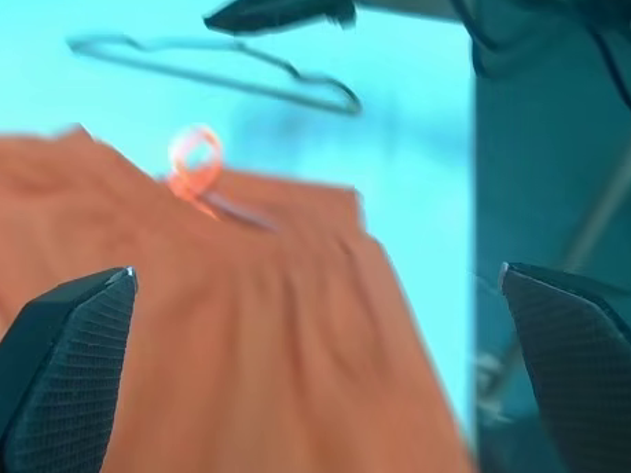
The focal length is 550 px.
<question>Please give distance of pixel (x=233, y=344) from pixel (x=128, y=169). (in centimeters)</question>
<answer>13.4 cm</answer>
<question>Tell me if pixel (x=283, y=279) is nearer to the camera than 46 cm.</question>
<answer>Yes</answer>
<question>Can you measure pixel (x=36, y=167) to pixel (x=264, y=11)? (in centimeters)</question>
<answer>16.7 cm</answer>
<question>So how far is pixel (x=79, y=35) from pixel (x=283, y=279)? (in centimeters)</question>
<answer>39.8 cm</answer>
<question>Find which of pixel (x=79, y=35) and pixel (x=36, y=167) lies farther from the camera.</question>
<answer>Pixel (x=79, y=35)</answer>
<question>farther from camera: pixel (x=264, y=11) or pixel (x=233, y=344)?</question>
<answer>Pixel (x=264, y=11)</answer>
